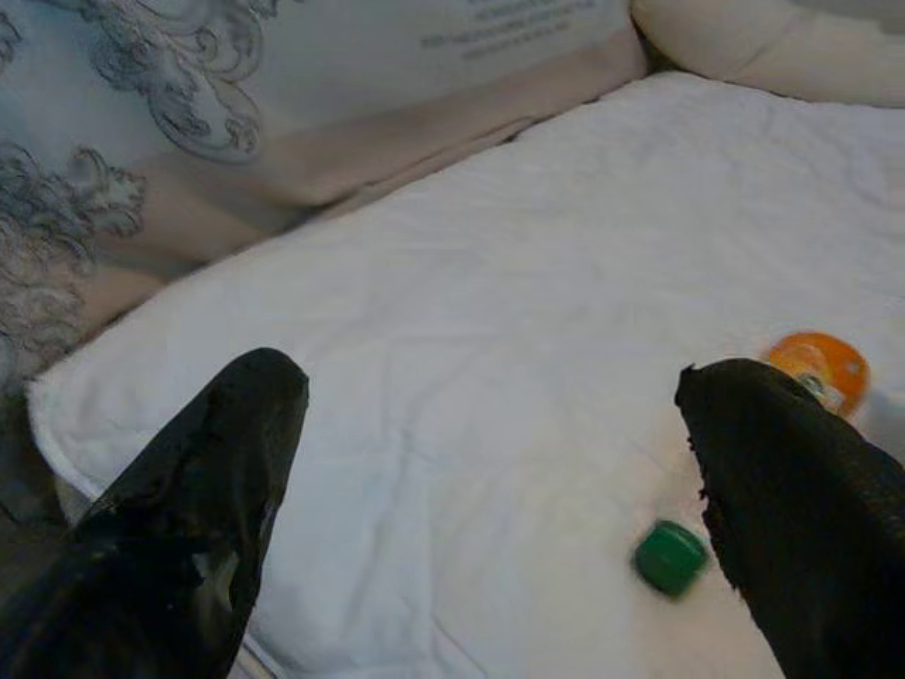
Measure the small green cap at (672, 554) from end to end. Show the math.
Real span ≈ 3.4 cm
Opposite edges: (649, 586), (689, 531)
Span in pixels = √((689 - 649)² + (586 - 531)²) = 68 px
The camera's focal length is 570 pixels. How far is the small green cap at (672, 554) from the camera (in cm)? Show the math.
Distance from the camera = focal length × real span / span in pixels = 570 × 3.4 / 68 = 28.5 cm
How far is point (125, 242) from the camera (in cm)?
44.1
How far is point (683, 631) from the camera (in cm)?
26.0
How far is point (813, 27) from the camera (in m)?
0.892
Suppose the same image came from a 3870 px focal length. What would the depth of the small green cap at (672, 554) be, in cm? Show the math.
Distance from the camera = focal length × real span / span in pixels = 3870 × 3.4 / 68 = 193.5 cm
